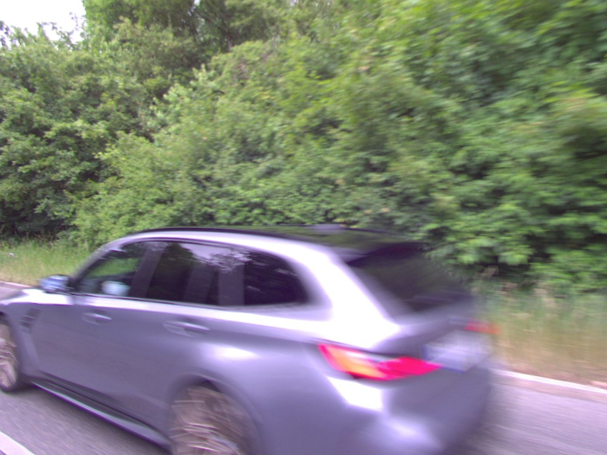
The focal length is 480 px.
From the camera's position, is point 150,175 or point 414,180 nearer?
point 414,180

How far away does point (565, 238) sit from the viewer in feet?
18.0

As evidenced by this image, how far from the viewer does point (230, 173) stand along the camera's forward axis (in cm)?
846

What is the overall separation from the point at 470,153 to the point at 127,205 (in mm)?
8259

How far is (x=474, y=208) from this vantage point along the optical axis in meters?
5.98

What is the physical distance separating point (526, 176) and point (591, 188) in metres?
0.63

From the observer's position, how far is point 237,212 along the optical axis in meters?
8.31

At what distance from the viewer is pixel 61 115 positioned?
1440 centimetres

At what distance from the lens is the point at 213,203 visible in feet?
28.6

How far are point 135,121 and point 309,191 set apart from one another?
9915mm

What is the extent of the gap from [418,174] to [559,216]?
160 cm

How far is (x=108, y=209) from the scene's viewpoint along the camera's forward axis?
11564 mm

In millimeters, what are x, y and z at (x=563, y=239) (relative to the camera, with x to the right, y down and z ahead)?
(2919, 126, 5456)

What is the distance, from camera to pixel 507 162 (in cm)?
569

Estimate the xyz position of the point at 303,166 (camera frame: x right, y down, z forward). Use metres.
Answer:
(0.01, -1.07, 8.47)

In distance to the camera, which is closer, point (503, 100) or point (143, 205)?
point (503, 100)

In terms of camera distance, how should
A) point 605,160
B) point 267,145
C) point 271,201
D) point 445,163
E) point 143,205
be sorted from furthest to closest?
point 143,205 → point 267,145 → point 271,201 → point 445,163 → point 605,160

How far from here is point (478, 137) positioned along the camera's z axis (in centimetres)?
582

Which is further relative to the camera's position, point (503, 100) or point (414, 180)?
point (503, 100)

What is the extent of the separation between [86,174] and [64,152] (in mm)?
2114

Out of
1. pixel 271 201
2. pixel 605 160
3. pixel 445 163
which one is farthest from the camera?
pixel 271 201

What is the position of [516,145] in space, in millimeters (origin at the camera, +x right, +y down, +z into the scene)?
(2479, -930, 5598)

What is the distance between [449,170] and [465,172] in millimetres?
305
